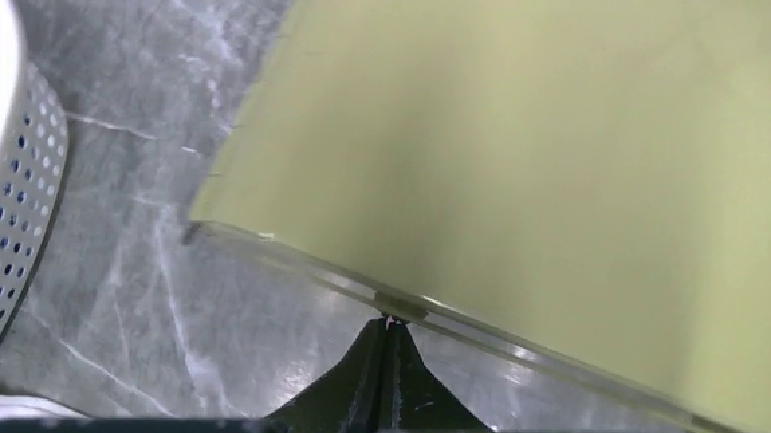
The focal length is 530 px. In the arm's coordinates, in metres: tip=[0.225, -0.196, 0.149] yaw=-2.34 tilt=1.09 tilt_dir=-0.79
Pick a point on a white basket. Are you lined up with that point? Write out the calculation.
White basket: pixel (24, 157)
Spot straight below the gripper: (390, 358)
Error right in the picture ~ -0.171 m
Error up in the picture ~ 0.085 m
Picture right, in the arm's axes = (cos(yaw), sin(yaw)) = (cos(-2.34), sin(-2.34)) = (-0.696, -0.718)
Picture up, in the arm's axes = (-sin(yaw), cos(yaw)) = (0.718, -0.696)
Move = error right * picture right + error up * picture up = -0.171 * (-0.696, -0.718) + 0.085 * (0.718, -0.696) = (0.180, 0.064) m
New position = tip + move = (0.225, -0.196) + (0.180, 0.064) = (0.405, -0.132) m
Length of the move = sqrt(0.180**2 + 0.064**2) = 0.191 m
Lined up (within 0.02 m)? 0.191 >= 0.02, so no
